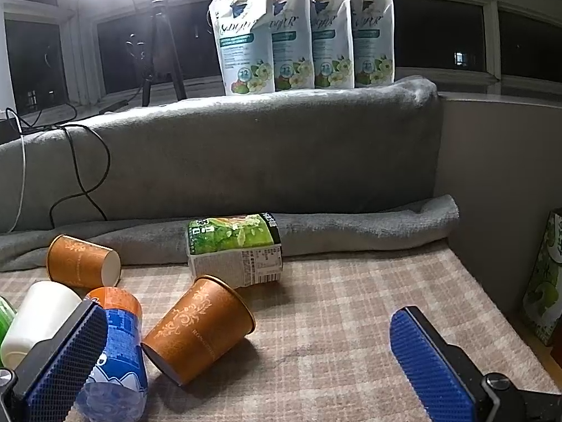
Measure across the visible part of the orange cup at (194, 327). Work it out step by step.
Physical size ≈ 5.8 cm
Endpoints: (173, 307), (222, 355)
Apparent size = sqrt((222 - 173)^2 + (355 - 307)^2) = 69 px
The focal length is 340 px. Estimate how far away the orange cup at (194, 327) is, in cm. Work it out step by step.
Distance = focal length * physical size / apparent size = 340 * 5.8 / 69 = 28.6 cm
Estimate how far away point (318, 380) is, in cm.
25.8
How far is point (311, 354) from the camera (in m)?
0.29
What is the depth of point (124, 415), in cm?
21.9
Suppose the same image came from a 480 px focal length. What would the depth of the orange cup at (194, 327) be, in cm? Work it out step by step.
Distance = focal length * physical size / apparent size = 480 * 5.8 / 69 = 40.3 cm
